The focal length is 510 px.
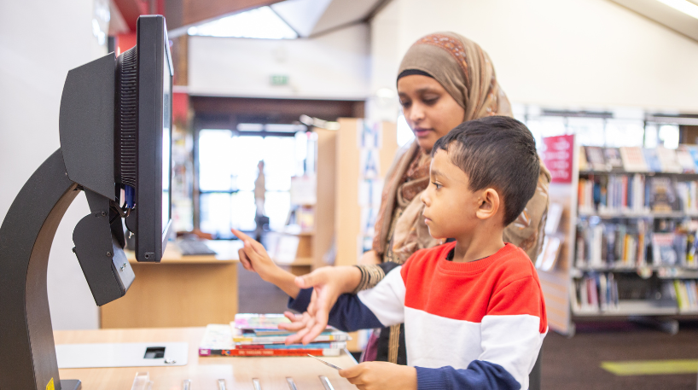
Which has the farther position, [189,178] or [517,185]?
[189,178]

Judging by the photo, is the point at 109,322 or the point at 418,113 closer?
the point at 418,113

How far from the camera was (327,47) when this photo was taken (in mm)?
8094

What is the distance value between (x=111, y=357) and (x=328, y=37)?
24.9 feet

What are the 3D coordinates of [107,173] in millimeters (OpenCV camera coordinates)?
(-355, -31, 745)

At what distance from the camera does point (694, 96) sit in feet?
9.52

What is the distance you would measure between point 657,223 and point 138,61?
5309 millimetres

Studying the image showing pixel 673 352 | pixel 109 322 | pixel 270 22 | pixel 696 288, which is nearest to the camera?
pixel 109 322

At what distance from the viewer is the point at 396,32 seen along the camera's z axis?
6.48 meters

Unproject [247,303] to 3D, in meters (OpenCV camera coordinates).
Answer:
(-1.11, 1.17, 5.49)

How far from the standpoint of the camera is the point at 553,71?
16.5 feet

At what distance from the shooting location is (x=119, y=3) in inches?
110

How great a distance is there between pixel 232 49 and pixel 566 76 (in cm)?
499

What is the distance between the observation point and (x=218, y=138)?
9.04 metres

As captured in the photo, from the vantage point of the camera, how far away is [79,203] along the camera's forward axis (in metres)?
1.87

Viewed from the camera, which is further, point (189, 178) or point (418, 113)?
point (189, 178)

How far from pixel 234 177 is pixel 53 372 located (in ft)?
28.0

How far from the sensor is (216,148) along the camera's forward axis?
9086mm

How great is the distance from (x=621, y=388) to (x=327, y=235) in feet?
7.91

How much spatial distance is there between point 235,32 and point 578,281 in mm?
6038

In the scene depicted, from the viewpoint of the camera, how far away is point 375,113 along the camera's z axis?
751 centimetres

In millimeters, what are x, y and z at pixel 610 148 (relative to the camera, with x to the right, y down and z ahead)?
(2416, -434, 4680)

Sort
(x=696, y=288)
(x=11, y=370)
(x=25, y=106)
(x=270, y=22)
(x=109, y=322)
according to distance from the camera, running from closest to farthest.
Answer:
1. (x=11, y=370)
2. (x=25, y=106)
3. (x=109, y=322)
4. (x=696, y=288)
5. (x=270, y=22)
